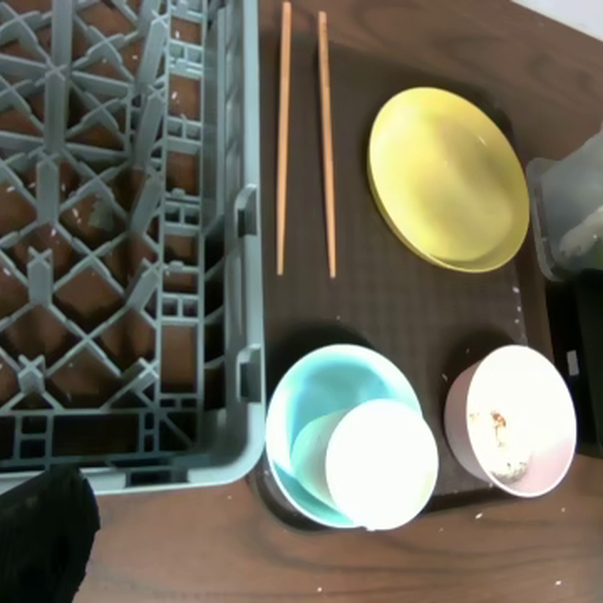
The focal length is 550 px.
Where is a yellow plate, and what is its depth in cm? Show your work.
Position in the image: (446, 170)
Endpoints: (397, 94), (496, 267)
Apparent span = sqrt((496 - 397)^2 + (267 - 94)^2) = 199 px
Physical span ≈ 18.5 cm
Depth = focal length * physical span / apparent span = 550 * 18.5 / 199 = 51.1 cm
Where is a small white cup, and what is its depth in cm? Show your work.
Position in the image: (364, 449)
Endpoints: (349, 411), (387, 527)
Apparent span = sqrt((387 - 349)^2 + (527 - 411)^2) = 122 px
Physical span ≈ 7.2 cm
Depth = focal length * physical span / apparent span = 550 * 7.2 / 122 = 32.5 cm
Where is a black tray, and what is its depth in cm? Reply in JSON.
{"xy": [434, 315], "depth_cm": 48.1}
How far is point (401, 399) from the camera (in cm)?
39.1
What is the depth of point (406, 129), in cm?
50.8
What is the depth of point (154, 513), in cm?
34.3
